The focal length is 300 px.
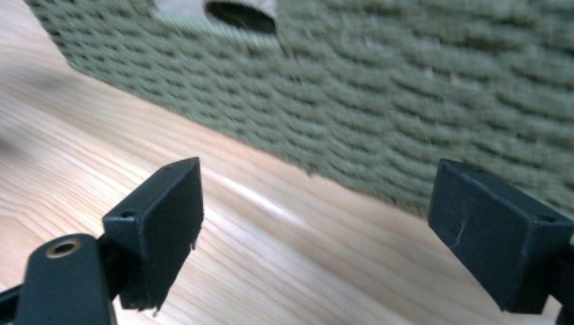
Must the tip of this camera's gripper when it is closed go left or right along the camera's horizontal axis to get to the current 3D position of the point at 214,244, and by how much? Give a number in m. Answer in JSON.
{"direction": "left", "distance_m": 0.044}

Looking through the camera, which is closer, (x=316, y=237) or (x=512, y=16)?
(x=512, y=16)

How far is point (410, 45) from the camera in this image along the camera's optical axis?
0.090m

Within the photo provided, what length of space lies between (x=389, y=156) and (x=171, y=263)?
94mm

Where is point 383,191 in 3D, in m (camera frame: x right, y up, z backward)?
(0.047, -0.014, -0.142)

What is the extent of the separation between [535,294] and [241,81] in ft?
0.430

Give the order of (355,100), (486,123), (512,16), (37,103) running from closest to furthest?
(512,16) < (486,123) < (355,100) < (37,103)

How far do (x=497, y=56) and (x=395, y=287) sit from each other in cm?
9.5

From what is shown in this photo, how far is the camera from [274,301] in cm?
12.6

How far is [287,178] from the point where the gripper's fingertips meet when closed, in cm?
5.4

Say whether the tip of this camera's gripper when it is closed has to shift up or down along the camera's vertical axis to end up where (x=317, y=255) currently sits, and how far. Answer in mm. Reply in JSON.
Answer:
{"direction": "down", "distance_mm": 37}

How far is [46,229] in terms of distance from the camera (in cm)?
15.8

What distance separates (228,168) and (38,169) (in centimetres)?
12.5

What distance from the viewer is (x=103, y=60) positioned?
0.214m

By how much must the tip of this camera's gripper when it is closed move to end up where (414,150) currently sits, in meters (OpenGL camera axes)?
(0.042, 0.011, -0.004)

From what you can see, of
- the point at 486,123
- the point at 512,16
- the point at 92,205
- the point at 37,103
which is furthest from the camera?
the point at 37,103

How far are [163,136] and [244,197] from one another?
0.078 meters

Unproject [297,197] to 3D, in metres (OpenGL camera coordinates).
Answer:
(0.006, -0.019, -0.158)

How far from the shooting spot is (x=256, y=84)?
141mm

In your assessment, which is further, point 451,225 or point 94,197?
point 94,197

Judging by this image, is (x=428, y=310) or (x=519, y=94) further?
(x=428, y=310)

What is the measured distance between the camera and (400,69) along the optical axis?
3.81 inches

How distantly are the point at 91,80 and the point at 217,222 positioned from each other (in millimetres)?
186

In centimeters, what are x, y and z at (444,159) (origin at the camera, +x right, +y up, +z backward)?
(4.8, 0.1, -8.8)

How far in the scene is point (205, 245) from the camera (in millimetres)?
145

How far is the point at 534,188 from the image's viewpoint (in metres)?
0.100

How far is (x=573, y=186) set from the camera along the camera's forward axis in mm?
92
